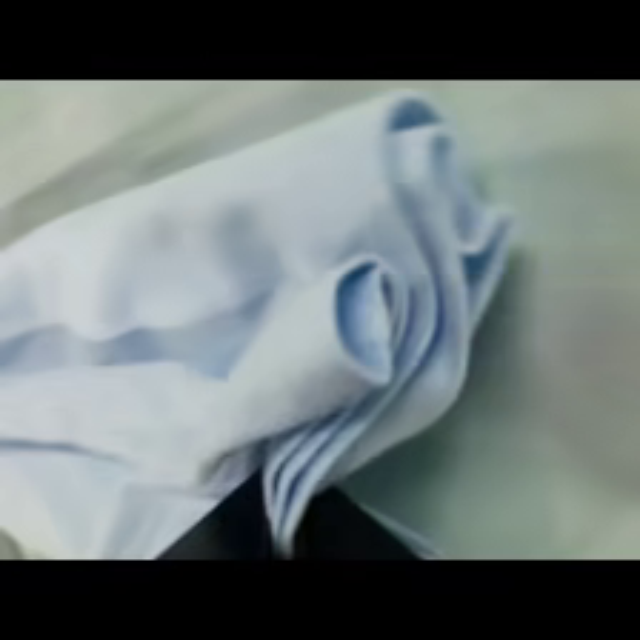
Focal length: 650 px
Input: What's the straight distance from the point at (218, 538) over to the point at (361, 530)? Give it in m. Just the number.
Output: 0.032
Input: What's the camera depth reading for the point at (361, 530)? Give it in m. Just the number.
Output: 0.145
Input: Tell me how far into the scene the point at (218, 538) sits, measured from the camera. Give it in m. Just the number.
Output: 0.138
